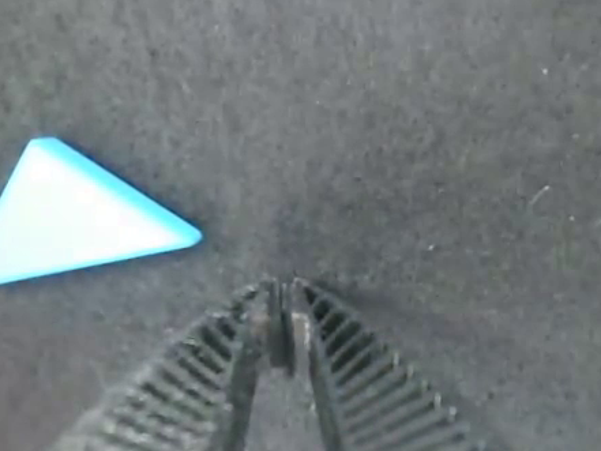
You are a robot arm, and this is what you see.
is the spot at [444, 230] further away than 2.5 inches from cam Yes.
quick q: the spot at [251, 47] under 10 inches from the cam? Yes.
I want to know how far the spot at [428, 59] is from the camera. 4.4 inches.
